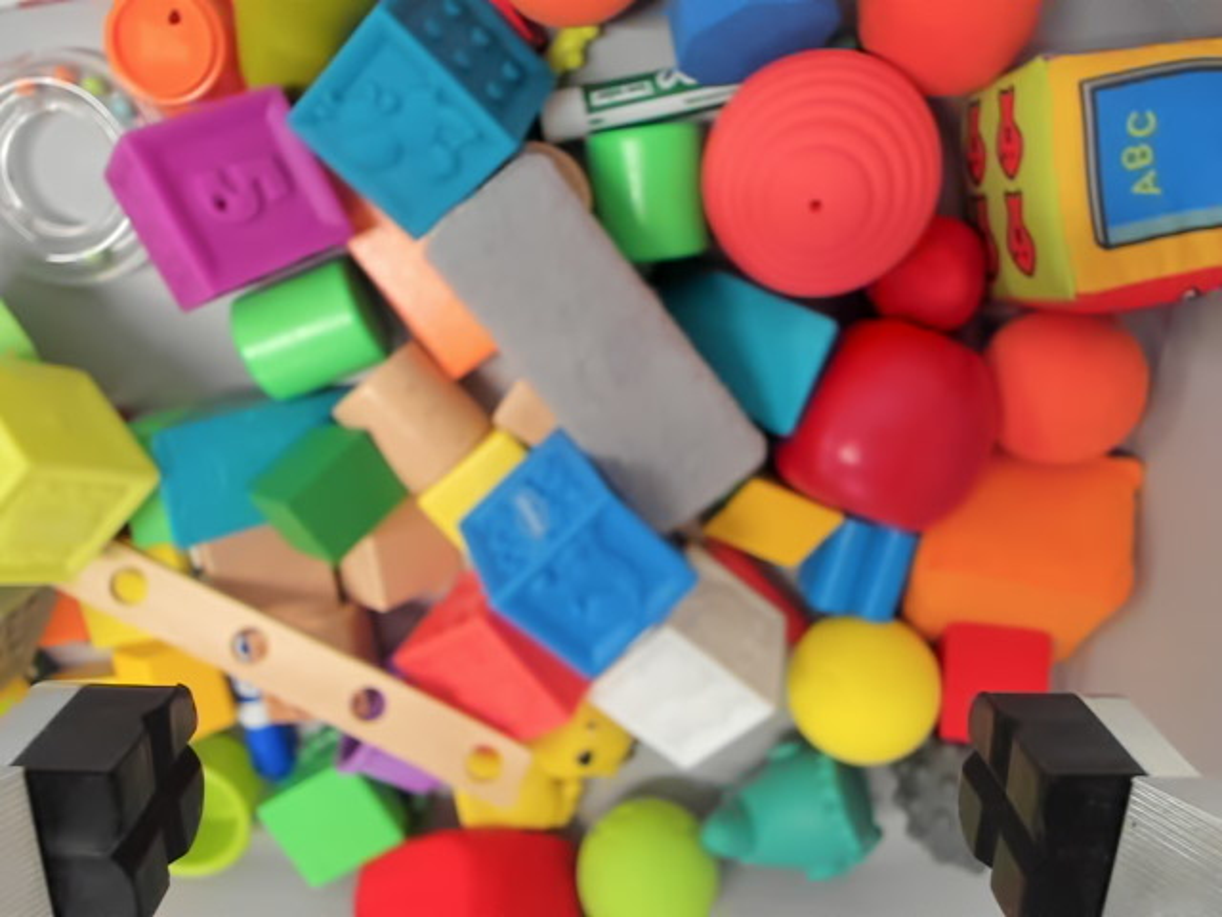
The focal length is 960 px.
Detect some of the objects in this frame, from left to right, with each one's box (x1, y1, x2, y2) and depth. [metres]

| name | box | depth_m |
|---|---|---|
| yellow-green cube block | [0, 359, 158, 585] | 0.315 |
| clear plastic ring rattle | [0, 50, 151, 285] | 0.382 |
| wooden strip with holes | [59, 543, 531, 806] | 0.392 |
| purple cube block | [107, 88, 353, 309] | 0.322 |
| blue square block | [153, 392, 346, 548] | 0.356 |
| green cylinder block | [231, 260, 388, 399] | 0.353 |
| green cylinder block | [233, 0, 376, 92] | 0.328 |
| teal textured cube | [250, 424, 407, 564] | 0.352 |
| blue square block | [290, 0, 554, 237] | 0.293 |
| purple cube block | [336, 737, 443, 795] | 0.382 |
| gray rectangular block | [428, 155, 766, 531] | 0.315 |
| blue square block | [462, 432, 697, 678] | 0.309 |
| green cylinder block | [588, 122, 708, 264] | 0.336 |
| blue square block | [663, 271, 838, 436] | 0.350 |
| red ribbed dome toy | [703, 50, 943, 296] | 0.302 |
| yellow ball | [789, 617, 941, 766] | 0.382 |
| blue square block | [798, 520, 918, 623] | 0.390 |
| colorful ABC soft cube | [966, 40, 1222, 311] | 0.305 |

